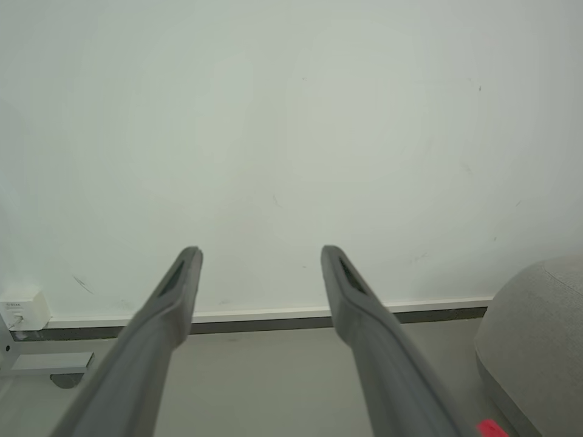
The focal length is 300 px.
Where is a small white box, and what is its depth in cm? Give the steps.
Pixel: (23, 305)
Edge pixels: (16, 289), (32, 330)
Span in the image = sqrt((32 - 16)^2 + (330 - 289)^2) = 44 px
Real span: about 10.6 cm
Distance = focal length * real span / span in the image = 300 * 10.6 / 44 = 72.3 cm
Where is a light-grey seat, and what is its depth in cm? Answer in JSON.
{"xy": [560, 332], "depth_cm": 42.3}
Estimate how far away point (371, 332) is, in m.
0.07
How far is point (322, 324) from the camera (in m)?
0.81
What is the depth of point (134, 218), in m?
0.65
